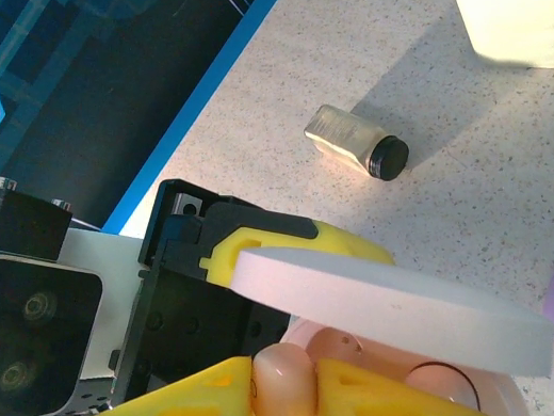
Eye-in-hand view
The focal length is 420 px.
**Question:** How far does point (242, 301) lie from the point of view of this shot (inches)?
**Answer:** 6.5 inches.

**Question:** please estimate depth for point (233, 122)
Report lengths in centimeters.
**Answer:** 59.5 centimeters.

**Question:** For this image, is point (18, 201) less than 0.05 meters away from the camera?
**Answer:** No.

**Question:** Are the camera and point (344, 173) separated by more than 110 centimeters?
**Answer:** No.

